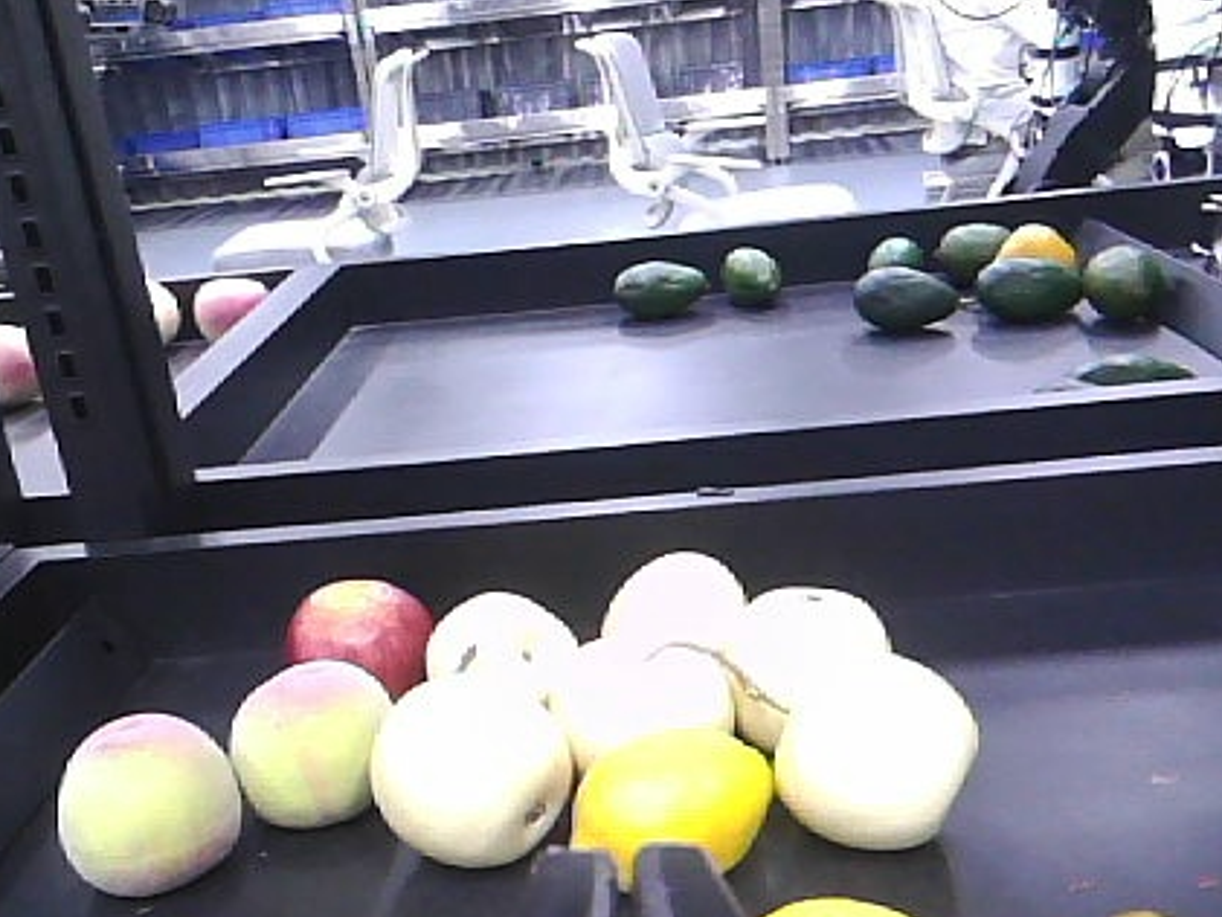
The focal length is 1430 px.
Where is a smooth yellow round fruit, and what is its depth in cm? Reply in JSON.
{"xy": [680, 784], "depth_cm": 57.7}
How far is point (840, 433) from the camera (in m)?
0.91
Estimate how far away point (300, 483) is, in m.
0.93
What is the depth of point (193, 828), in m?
0.62
